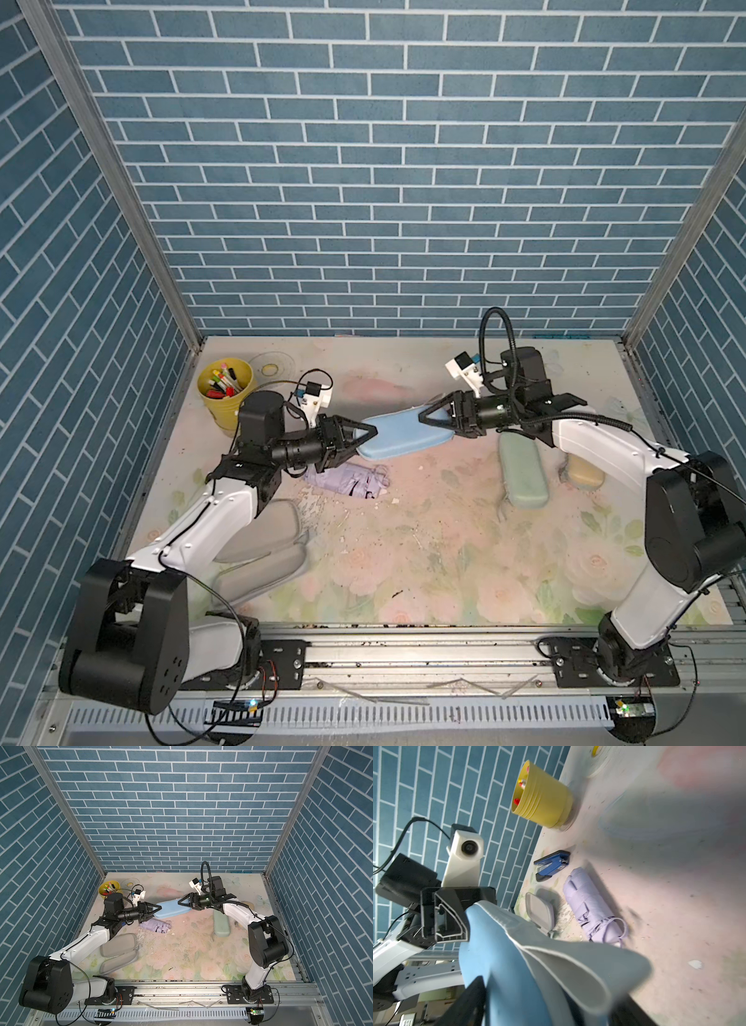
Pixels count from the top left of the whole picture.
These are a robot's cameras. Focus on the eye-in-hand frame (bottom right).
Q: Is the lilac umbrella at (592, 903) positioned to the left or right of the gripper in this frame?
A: right
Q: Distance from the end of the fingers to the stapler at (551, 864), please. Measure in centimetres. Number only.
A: 37.9
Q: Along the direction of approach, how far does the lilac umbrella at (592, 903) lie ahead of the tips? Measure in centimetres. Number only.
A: 18.7
